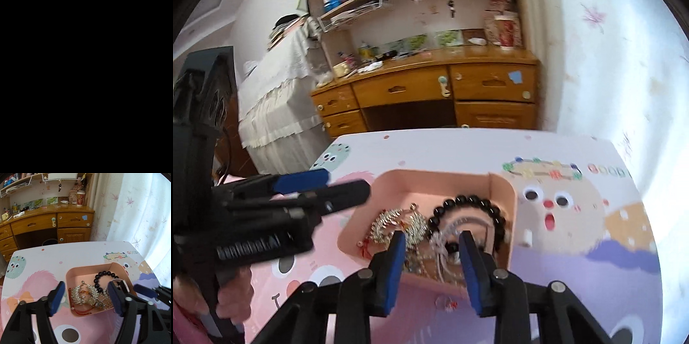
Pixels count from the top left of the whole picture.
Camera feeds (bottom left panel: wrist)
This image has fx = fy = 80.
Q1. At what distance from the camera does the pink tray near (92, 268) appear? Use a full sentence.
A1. Relative to the camera, the pink tray near (92, 268) sits at a depth of 24.0 centimetres.

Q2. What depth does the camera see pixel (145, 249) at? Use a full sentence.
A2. In this image, the depth of pixel (145, 249) is roughly 35.4 centimetres.

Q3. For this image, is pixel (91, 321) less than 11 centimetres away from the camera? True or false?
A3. false

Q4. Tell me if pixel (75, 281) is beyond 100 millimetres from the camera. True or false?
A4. true

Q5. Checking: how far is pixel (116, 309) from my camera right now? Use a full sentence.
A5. The camera is separated from pixel (116, 309) by 7.0 centimetres.

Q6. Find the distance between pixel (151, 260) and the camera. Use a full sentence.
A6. Seen from the camera, pixel (151, 260) lies at a depth of 32.5 centimetres.

